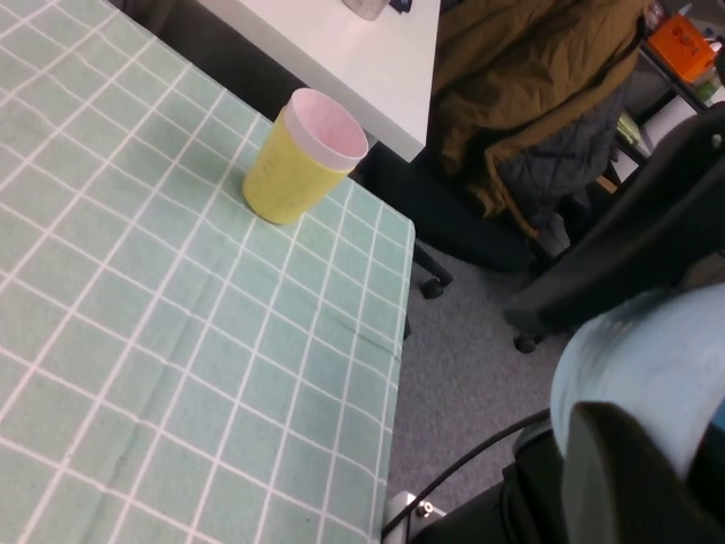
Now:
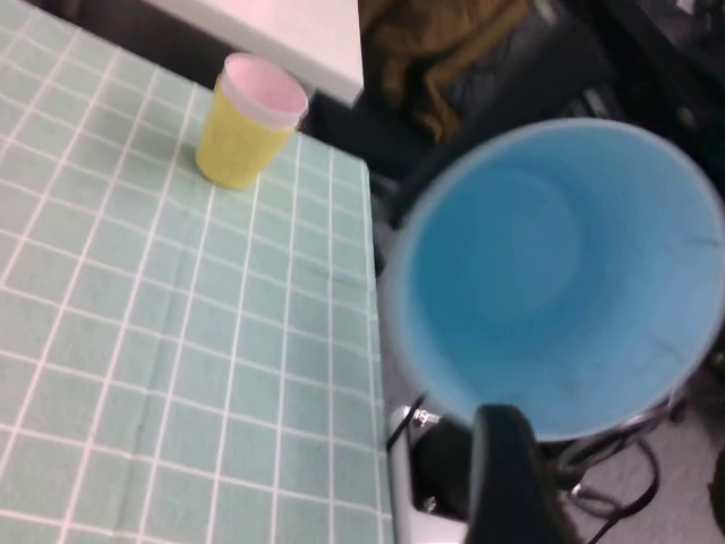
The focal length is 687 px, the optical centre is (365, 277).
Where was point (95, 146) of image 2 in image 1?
[144, 154]
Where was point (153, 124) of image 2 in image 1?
[208, 143]
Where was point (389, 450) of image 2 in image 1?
[383, 539]
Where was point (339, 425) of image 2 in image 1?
[335, 497]
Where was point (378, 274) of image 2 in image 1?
[405, 340]
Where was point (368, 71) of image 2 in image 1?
[431, 134]
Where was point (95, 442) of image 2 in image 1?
[70, 465]
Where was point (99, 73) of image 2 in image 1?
[165, 83]
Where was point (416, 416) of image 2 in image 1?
[420, 505]
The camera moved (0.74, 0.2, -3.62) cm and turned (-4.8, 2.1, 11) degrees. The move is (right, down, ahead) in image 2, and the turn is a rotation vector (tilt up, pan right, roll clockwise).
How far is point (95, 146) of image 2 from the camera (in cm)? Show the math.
Same point in image 1: (144, 154)
Lens distortion: small
With the camera's turn undone = (144, 154) rotated by (4.8, -2.1, -11) degrees = (86, 140)
Shift in x = 86 − 95 = -9 px, too small to triangulate
Estimated depth ≈ 57.3 cm
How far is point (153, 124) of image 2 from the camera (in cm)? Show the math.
Same point in image 1: (208, 143)
Lens distortion: small
With the camera's turn undone = (208, 143) rotated by (4.8, -2.1, -11) degrees = (149, 117)
Shift in y = 117 − 124 = -7 px, too small to triangulate
Estimated depth ≈ 63.5 cm
